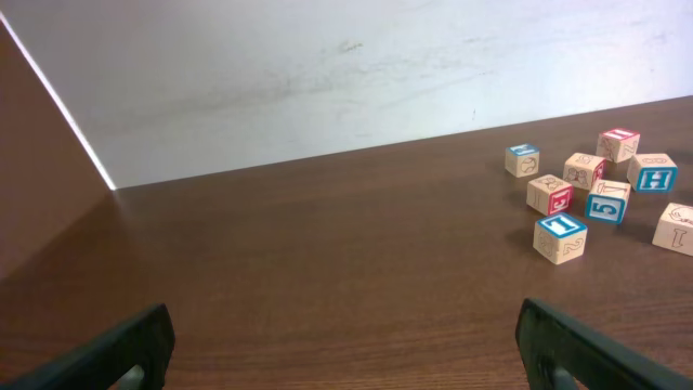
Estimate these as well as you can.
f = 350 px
Input: Work out how far the spot at pixel column 112, row 215 is from the camera's viewpoint. Answer in millimeters.
Output: 613
Input: Work out how far the spot at pixel column 377, row 148 is from the camera's viewpoint. Answer in millimeters.
Output: 617
Input: Work out how far the spot at pixel column 461, row 184 is from the camera's viewpoint. Answer in millimeters.
Output: 464
Input: Work out how far the spot at pixel column 213, row 180 is from the camera's viewpoint. Answer in millimeters.
Output: 649
Input: Work out how far the spot at pixel column 610, row 23 is from the camera's viewpoint. Answer in millimeters.
Output: 501
Input: Work out how far the spot at pixel column 42, row 243 is from the camera's viewpoint. Answer in millimeters.
Output: 563
Input: Depth estimate for the spot at pixel column 192, row 224, please. Answer in millimeters.
Output: 522
